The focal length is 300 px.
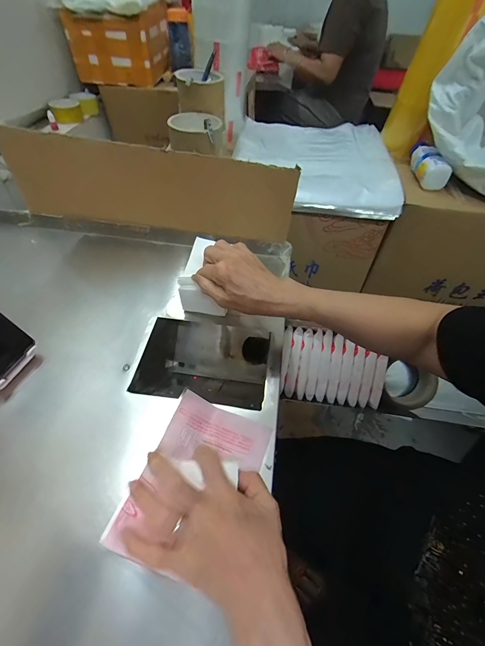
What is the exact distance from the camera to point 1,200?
2.453 ft

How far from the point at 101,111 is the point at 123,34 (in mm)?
257

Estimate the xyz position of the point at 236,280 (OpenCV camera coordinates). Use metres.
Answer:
(-0.008, -0.051, 0.358)

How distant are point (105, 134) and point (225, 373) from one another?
1081mm

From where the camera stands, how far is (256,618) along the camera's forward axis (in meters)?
0.222

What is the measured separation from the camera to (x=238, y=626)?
0.220 meters

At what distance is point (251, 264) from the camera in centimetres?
37.1

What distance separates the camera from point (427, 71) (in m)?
0.515

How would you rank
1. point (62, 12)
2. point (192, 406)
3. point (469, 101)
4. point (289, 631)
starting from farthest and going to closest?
point (62, 12) > point (469, 101) > point (192, 406) > point (289, 631)

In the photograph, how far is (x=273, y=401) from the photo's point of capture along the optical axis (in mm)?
376

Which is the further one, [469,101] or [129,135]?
[129,135]

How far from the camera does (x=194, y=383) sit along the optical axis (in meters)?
0.569

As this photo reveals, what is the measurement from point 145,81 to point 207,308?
38.89 inches

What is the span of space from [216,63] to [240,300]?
1.838ft

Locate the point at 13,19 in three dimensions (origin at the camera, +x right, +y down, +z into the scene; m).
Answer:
(-0.803, -1.065, 1.042)

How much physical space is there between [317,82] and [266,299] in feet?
5.010

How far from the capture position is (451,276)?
649 millimetres

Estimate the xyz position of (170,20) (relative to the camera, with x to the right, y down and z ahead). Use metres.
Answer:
(-0.224, -0.945, 0.927)

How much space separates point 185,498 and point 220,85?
684 millimetres

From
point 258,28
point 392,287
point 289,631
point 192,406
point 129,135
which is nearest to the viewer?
point 289,631

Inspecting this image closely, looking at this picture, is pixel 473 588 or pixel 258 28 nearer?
pixel 473 588

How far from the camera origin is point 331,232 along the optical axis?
2.014ft
